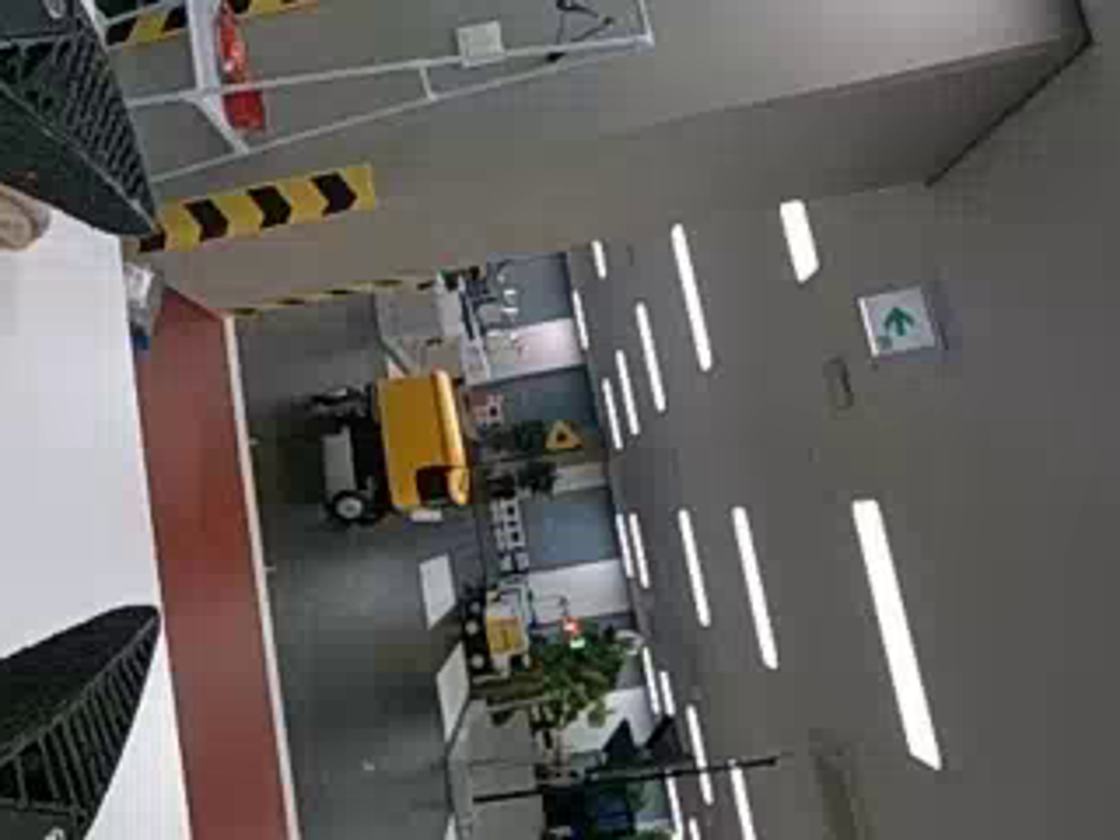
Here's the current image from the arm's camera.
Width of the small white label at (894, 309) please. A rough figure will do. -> Around 22 cm across.
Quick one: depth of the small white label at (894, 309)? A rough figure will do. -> 283 cm from the camera.
